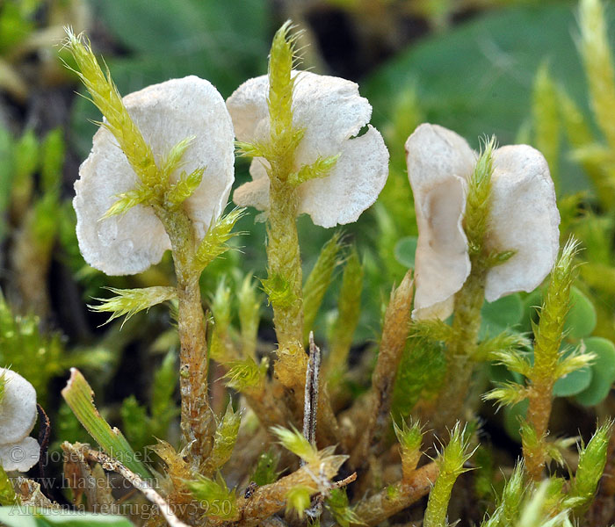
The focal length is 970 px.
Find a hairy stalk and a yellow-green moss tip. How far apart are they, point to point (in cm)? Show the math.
Hairy stalk: pixel (176, 232), depth: about 4.6 cm
Yellow-green moss tip: pixel (113, 110), depth: about 4.4 cm
Gap in the image plane: about 0.6 cm
Depth gap = 4.6 - 4.4 = 0.2 cm
Straight-line distance = sqrt(gap in the image plane^2 + depth gap^2) = sqrt(0.6^2 + 0.2^2) = 0.6 cm
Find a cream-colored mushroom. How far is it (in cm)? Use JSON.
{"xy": [117, 175], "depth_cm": 4.5}
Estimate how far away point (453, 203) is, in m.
0.05
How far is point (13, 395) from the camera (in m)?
0.05
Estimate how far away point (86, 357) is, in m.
0.06
